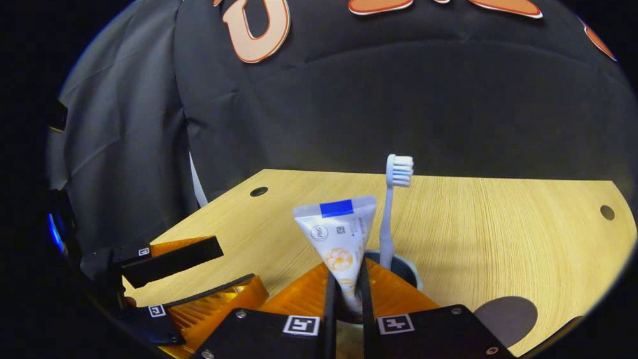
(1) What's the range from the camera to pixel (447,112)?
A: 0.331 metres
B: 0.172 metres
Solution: A
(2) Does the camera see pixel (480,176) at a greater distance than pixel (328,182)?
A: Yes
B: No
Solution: B
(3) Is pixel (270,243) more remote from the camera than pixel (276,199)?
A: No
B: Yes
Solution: A
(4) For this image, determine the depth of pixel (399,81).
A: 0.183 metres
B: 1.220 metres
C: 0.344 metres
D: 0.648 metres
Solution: C
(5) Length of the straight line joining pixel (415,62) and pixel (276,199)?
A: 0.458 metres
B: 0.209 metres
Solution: A
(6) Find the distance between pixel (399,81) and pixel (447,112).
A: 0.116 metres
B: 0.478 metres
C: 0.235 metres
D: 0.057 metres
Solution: A
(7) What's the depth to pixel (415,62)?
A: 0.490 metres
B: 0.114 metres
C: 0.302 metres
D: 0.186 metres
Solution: C
